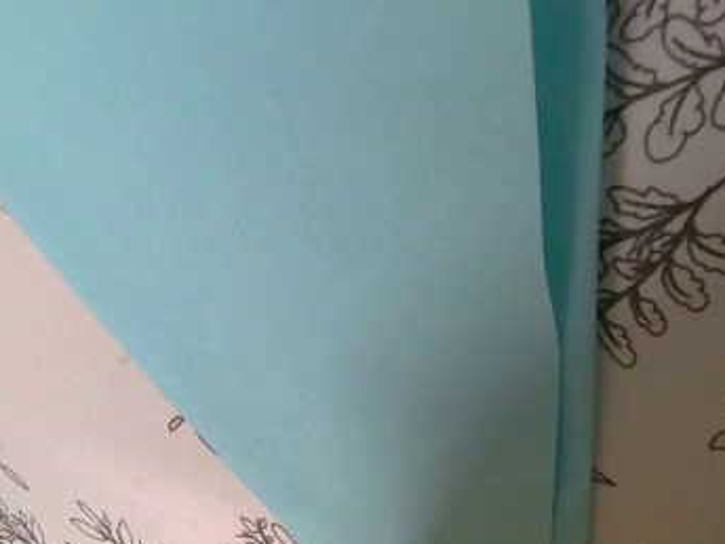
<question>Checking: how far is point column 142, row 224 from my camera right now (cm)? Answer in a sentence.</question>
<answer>Point column 142, row 224 sits 9.0 cm from the camera.</answer>
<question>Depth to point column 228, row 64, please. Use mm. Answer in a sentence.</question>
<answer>Point column 228, row 64 appears at a camera distance of 78 mm.</answer>
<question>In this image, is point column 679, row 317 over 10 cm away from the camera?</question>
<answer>No</answer>
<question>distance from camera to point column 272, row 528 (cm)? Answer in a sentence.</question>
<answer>Looking through the camera, point column 272, row 528 is about 9.6 cm away.</answer>
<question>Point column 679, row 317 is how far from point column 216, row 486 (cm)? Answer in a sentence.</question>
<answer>The distance separating point column 216, row 486 and point column 679, row 317 is roughly 6.0 cm.</answer>
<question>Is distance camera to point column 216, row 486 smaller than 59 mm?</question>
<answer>No</answer>
